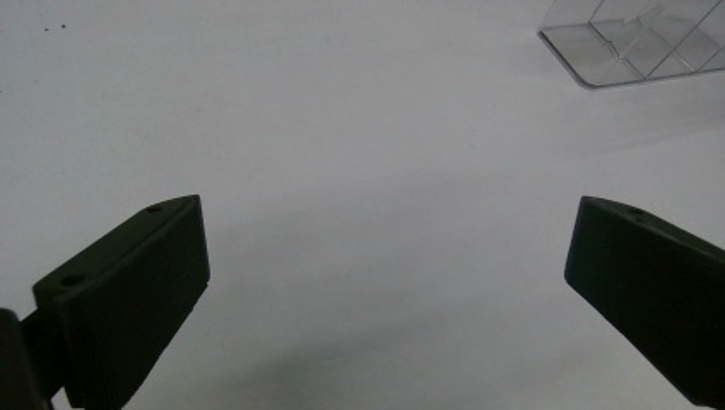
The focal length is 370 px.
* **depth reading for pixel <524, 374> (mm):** 130
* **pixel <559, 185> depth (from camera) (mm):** 177
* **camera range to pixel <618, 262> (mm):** 80
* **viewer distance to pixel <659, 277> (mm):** 70
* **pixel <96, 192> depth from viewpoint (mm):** 149
